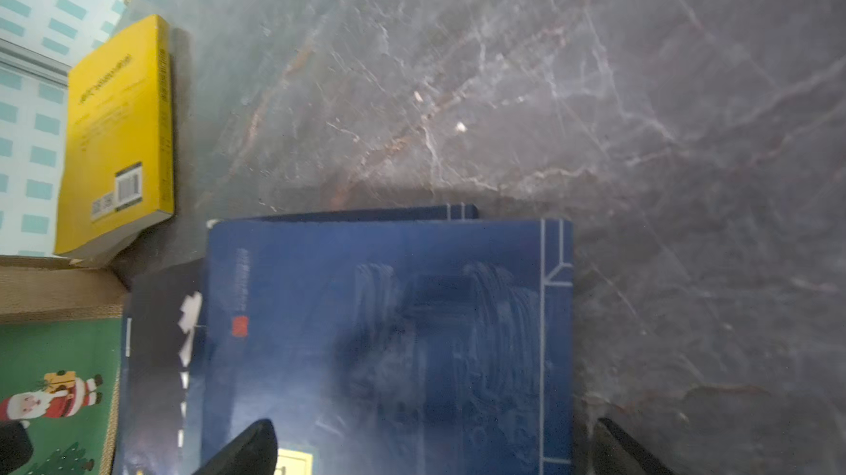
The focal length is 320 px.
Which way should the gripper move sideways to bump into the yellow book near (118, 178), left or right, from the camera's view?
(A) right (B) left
(B)
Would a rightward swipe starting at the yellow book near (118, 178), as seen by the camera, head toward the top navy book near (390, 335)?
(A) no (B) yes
(B)
